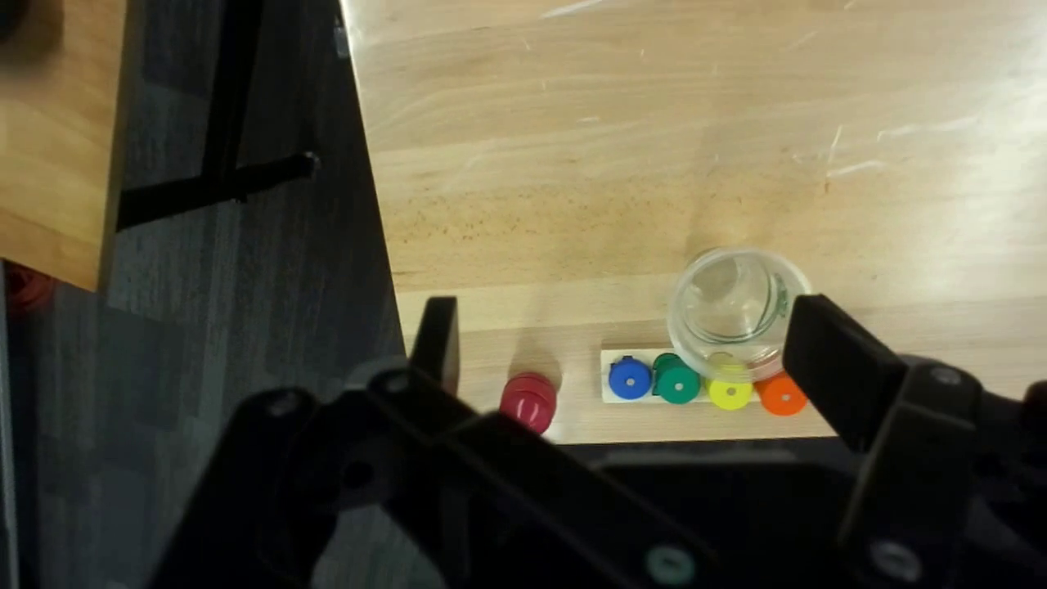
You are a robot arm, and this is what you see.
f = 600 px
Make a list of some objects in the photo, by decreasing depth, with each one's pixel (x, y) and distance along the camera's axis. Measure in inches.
1. wooden peg board: [647, 356]; 21.2 in
2. clear plastic cup: [730, 313]; 20.6 in
3. green peg: [675, 382]; 20.3 in

